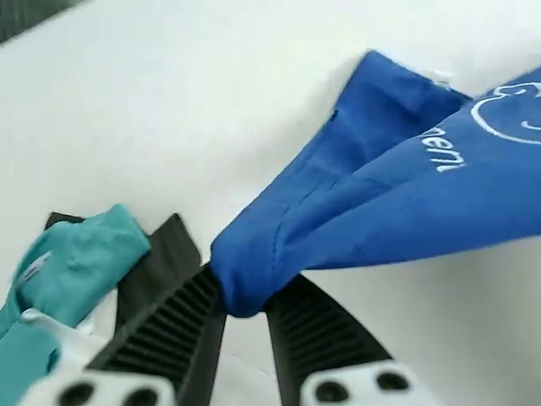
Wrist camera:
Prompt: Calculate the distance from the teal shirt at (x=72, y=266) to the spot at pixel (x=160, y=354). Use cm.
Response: The teal shirt at (x=72, y=266) and the spot at pixel (x=160, y=354) sit about 27.3 cm from each other.

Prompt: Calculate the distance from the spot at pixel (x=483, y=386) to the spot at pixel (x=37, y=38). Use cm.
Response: The spot at pixel (x=483, y=386) and the spot at pixel (x=37, y=38) sit about 54.6 cm from each other.

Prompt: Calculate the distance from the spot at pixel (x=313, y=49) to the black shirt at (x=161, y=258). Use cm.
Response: The spot at pixel (x=313, y=49) and the black shirt at (x=161, y=258) sit about 22.3 cm from each other.

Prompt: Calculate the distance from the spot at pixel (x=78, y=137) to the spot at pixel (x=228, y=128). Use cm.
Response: The spot at pixel (x=78, y=137) and the spot at pixel (x=228, y=128) sit about 16.8 cm from each other.

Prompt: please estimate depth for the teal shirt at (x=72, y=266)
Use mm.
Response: Measured from the camera, the teal shirt at (x=72, y=266) is 318 mm away.

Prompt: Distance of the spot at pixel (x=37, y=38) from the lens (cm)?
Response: Along the camera's viewing axis, the spot at pixel (x=37, y=38) is 43.2 cm out.

